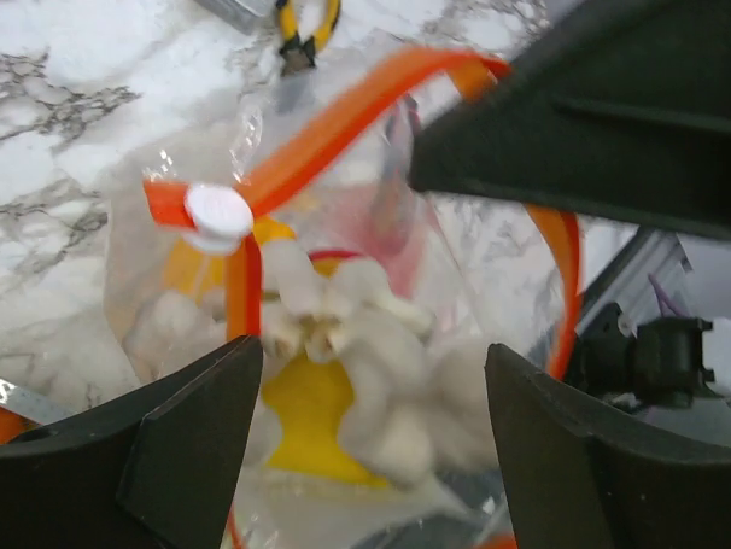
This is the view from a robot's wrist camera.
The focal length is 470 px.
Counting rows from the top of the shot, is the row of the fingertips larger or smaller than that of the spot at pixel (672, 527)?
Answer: smaller
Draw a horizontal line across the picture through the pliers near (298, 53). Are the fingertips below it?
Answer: yes
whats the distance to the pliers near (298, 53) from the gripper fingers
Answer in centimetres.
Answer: ~34.5 centimeters
